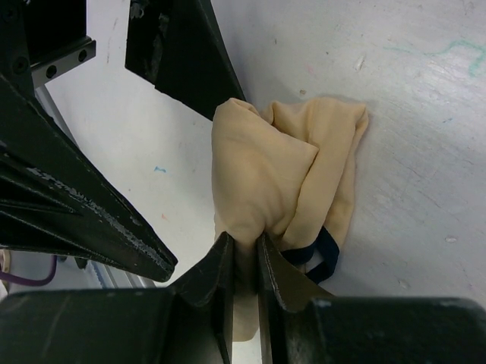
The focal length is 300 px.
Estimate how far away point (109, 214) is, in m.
0.081
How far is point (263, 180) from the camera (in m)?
0.126
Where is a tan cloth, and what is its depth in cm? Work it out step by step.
Position in the image: (284, 158)
Opposite edges: (215, 219), (349, 219)
Apparent size = 349 - 215 = 134 px
Real size ≈ 5.8 cm
Distance = focal length · real size / apparent size = 300 · 5.8 / 134 = 13.0 cm
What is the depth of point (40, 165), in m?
0.067
